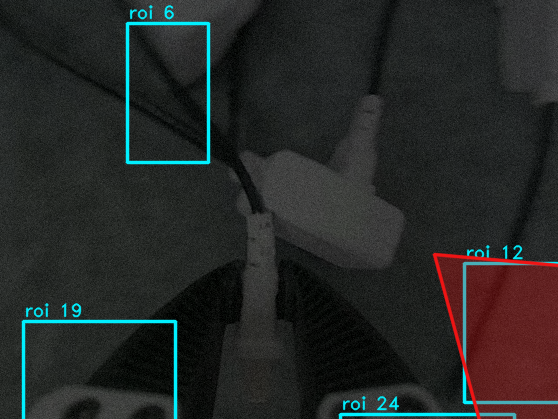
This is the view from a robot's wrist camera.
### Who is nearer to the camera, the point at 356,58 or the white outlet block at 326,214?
the white outlet block at 326,214

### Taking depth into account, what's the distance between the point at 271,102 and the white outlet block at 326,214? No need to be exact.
2 in

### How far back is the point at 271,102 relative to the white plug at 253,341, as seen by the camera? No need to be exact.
1 in

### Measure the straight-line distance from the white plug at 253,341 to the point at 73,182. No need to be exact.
3 in

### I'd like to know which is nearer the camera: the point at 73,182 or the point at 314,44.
the point at 73,182

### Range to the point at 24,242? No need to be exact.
5 in

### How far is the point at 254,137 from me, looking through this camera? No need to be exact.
6 in

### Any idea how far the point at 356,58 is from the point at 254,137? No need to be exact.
2 in

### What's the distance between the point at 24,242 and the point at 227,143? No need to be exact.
3 in

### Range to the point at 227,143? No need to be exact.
5 in

